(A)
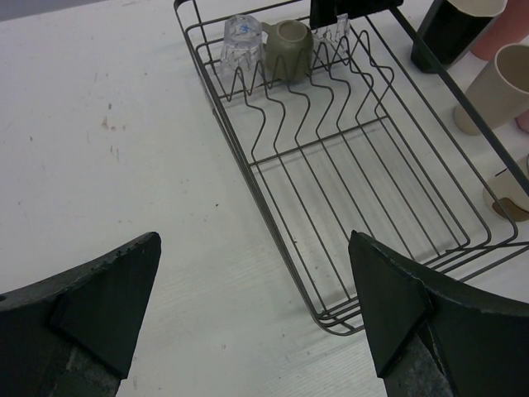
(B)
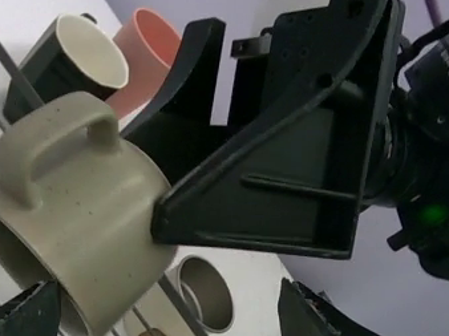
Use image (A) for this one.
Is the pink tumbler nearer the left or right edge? right
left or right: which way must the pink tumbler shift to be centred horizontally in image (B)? right
